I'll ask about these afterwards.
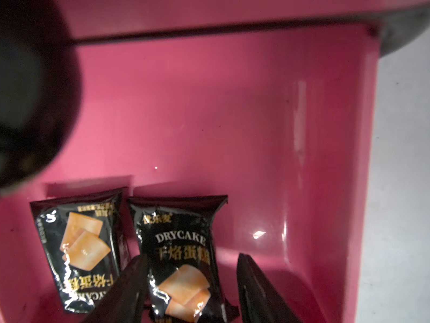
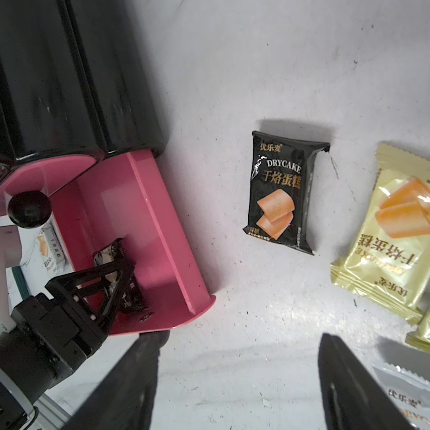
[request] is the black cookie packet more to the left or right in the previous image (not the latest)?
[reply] left
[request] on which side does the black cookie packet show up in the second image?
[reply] right
